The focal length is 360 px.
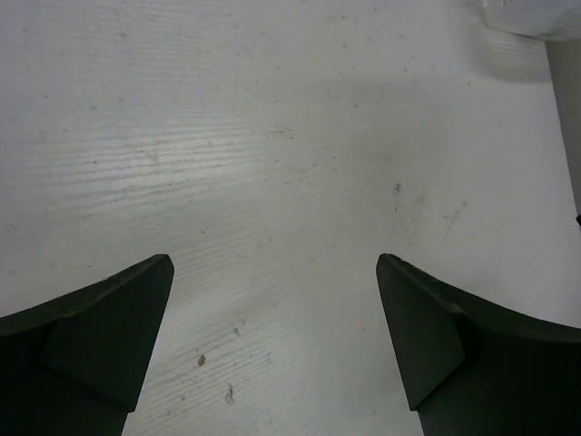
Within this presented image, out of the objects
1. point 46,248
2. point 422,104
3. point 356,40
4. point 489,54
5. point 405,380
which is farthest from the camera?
point 489,54

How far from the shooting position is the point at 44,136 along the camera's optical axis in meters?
0.160

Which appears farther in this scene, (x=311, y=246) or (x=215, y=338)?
(x=311, y=246)

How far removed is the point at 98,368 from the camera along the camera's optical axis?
9.3cm

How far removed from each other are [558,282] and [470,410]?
0.499m

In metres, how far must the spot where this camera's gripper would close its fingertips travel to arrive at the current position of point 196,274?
0.063

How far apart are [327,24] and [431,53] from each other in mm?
133

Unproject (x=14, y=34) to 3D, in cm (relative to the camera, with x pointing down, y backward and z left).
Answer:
(-8.5, -15.7, 12.0)

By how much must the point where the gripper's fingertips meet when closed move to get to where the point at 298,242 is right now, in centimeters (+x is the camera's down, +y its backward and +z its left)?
(-0.4, -8.4, -1.4)

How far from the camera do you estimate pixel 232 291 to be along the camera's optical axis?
0.673ft

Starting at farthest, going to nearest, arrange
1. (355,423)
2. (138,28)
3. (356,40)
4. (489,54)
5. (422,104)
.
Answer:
(489,54)
(422,104)
(356,40)
(355,423)
(138,28)

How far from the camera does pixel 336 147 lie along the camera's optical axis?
0.848 feet

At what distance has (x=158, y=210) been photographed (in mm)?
185

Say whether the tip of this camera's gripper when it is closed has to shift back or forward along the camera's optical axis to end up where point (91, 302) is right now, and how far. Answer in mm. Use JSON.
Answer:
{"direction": "back", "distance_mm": 57}

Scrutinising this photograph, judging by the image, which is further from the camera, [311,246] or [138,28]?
[311,246]

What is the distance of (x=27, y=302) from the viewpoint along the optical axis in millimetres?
152

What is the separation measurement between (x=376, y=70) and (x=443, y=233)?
0.514 ft

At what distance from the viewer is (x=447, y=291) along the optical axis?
98mm

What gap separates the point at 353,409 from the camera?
0.816 ft

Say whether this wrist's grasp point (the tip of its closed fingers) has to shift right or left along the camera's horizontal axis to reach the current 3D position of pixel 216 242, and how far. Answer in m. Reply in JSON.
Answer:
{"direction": "left", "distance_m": 0.034}

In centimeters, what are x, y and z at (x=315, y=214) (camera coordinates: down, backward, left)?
(-0.6, -24.3, -2.2)

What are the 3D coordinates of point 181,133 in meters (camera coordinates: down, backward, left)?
(-0.049, -0.195, 0.057)

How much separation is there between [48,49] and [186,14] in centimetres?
7.7

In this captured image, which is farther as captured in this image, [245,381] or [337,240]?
[337,240]

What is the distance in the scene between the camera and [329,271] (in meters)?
0.246

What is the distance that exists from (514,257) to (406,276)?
1.179 feet

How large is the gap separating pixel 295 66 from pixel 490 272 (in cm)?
28.9
